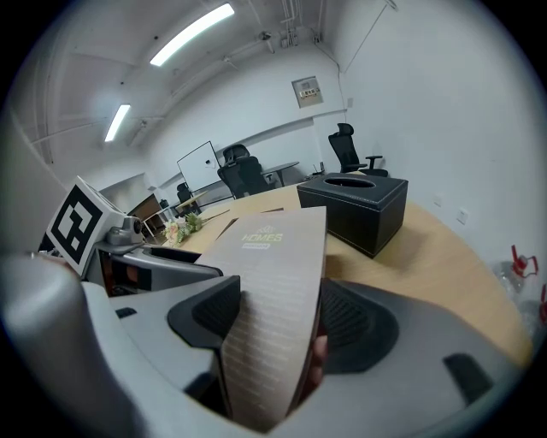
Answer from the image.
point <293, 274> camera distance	0.4 feet.
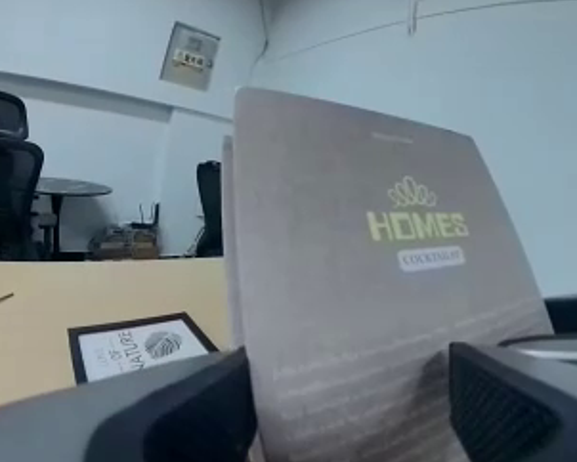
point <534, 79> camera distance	2.9 feet.
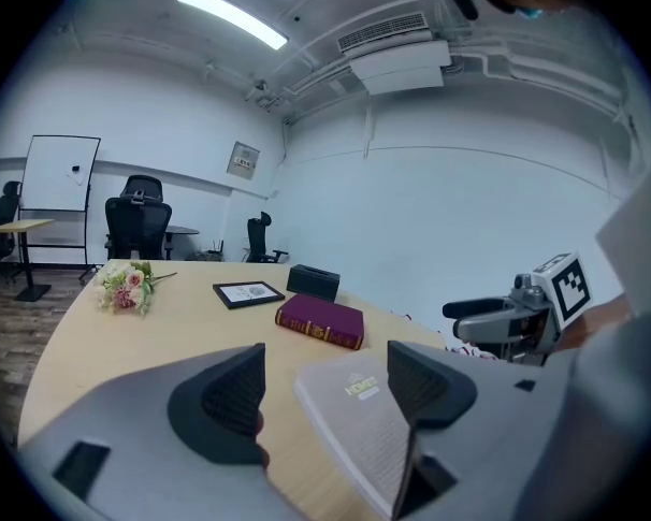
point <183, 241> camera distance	6.5 feet.
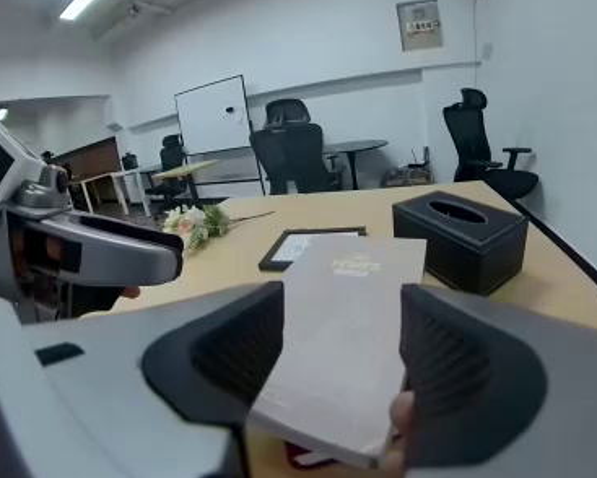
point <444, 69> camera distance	6.0 feet.
